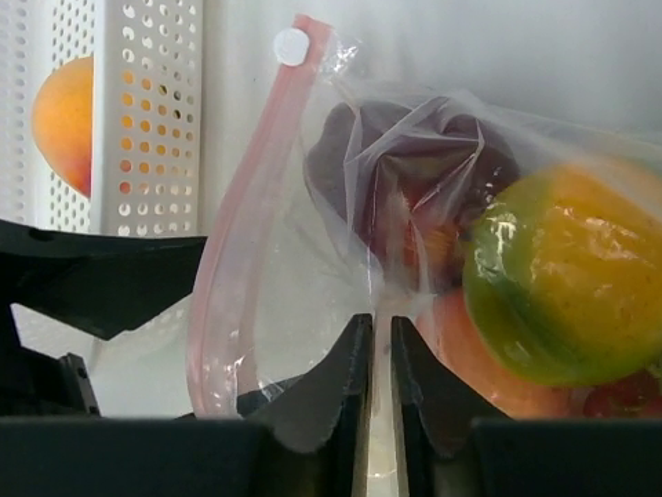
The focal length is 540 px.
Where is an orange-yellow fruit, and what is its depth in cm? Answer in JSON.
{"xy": [64, 104], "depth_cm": 28.5}
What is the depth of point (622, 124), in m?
0.223
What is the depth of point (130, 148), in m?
0.281
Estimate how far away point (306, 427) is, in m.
0.076
